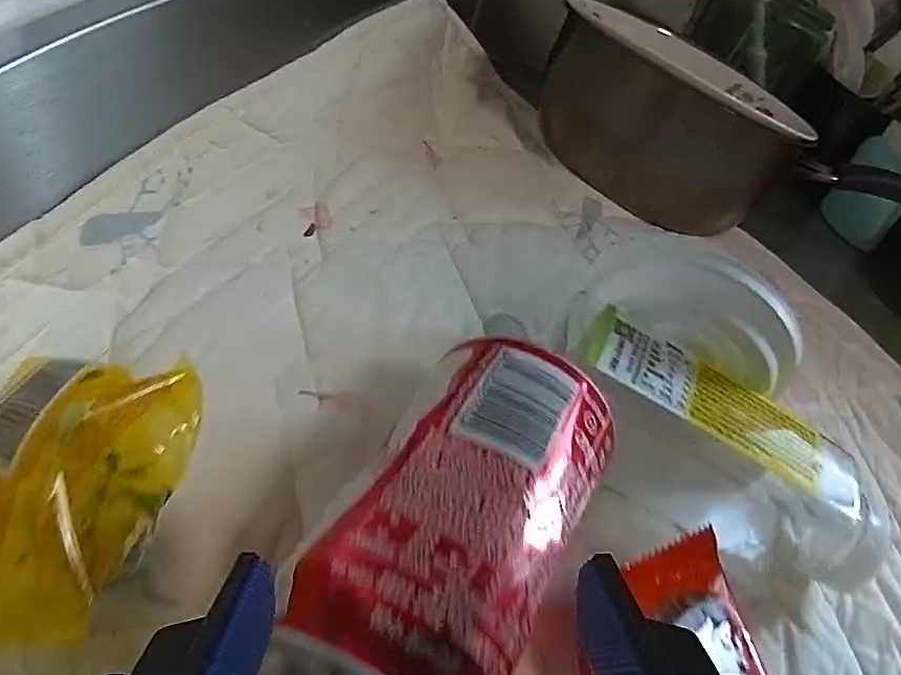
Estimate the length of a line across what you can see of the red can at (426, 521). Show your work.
Real span ≈ 5.0 cm
Edge pixels: (361, 487), (546, 585)
Span in pixels = √((546 - 361)² + (585 - 487)²) = 209 px
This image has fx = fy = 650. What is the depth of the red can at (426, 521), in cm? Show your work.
Distance from the camera = focal length · real span / span in pixels = 650 · 5.0 / 209 = 15.6 cm
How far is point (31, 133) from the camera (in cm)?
16.3
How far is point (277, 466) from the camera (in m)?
0.22
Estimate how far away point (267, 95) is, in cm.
27.0
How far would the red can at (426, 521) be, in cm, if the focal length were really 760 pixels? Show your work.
Distance from the camera = focal length · real span / span in pixels = 760 · 5.0 / 209 = 18.2 cm
